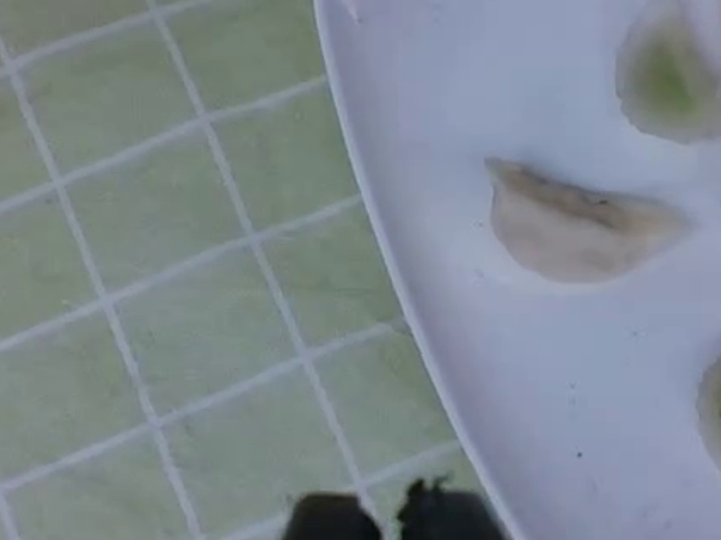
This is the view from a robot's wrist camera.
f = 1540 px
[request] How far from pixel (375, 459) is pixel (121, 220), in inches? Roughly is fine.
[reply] ~4 in
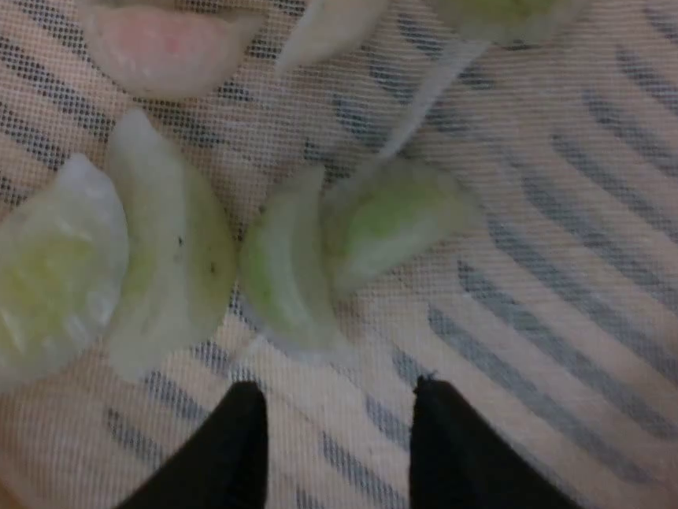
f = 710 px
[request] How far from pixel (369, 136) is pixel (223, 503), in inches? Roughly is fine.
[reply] ~5 in
